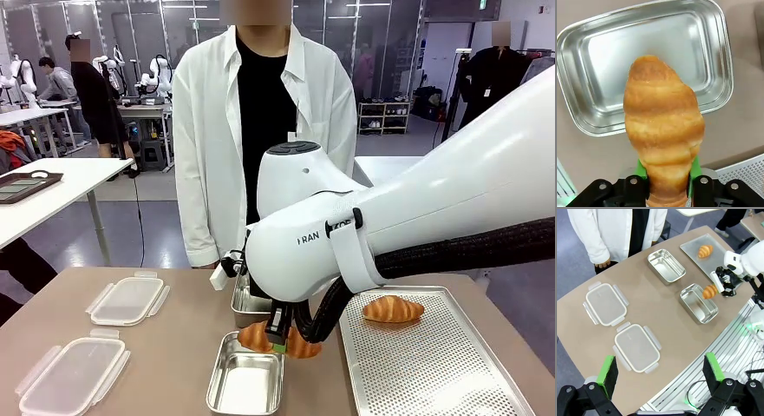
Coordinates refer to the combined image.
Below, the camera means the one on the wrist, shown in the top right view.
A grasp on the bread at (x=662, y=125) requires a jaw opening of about 4.4 cm.
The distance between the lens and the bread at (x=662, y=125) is 10.4 cm.
